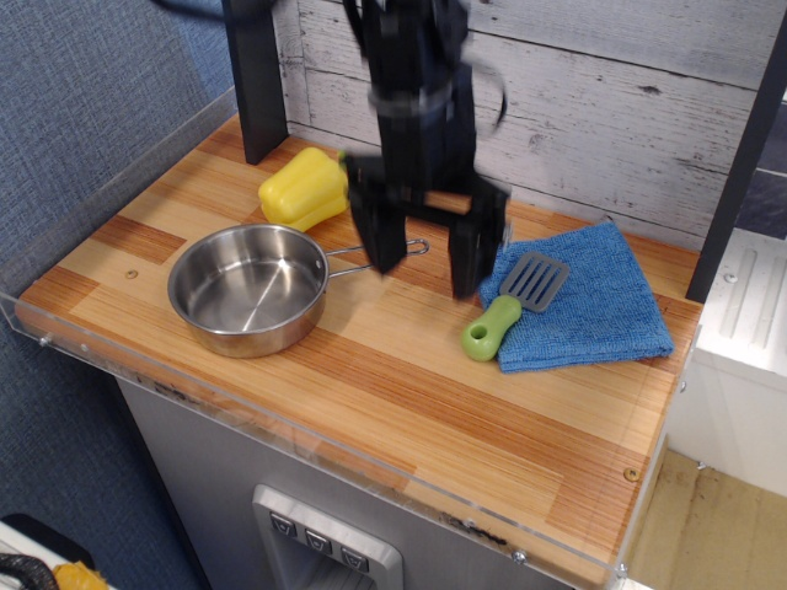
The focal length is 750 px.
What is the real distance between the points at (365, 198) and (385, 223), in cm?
2.4
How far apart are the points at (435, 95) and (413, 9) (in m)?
0.038
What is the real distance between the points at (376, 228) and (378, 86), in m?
0.088
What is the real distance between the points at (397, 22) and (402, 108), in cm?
3.6
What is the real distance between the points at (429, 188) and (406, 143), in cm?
2.5
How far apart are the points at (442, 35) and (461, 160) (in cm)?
7.5
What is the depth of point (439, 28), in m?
0.318
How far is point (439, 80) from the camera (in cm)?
34.6
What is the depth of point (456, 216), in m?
0.374
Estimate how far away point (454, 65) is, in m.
0.338
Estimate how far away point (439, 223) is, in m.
0.384
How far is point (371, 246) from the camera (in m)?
0.413
